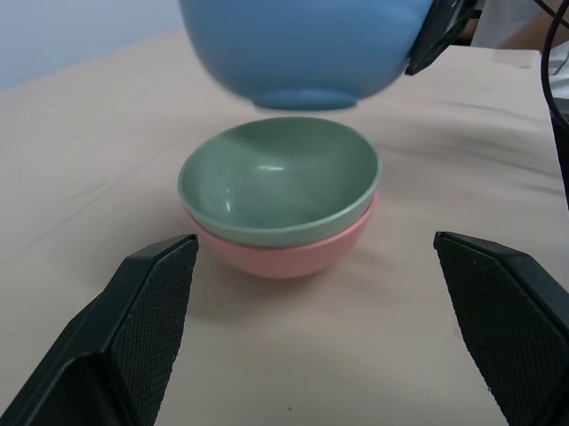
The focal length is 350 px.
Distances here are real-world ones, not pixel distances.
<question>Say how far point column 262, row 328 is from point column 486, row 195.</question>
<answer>229 mm.</answer>
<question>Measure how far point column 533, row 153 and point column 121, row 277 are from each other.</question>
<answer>412 mm.</answer>
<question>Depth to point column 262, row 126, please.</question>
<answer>271 mm.</answer>
